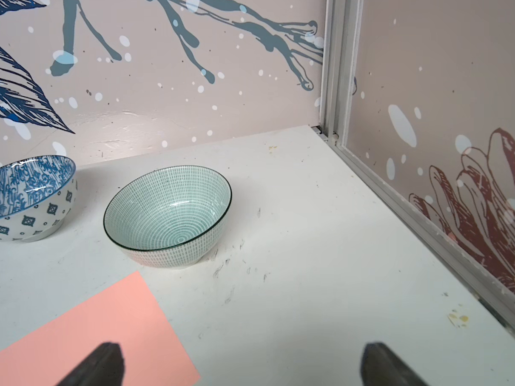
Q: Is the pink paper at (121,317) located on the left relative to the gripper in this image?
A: Yes.
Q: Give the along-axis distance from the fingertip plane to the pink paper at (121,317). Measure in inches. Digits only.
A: 4.2
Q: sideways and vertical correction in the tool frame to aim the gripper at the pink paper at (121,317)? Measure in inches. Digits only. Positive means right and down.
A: (-4.0, 4.2)
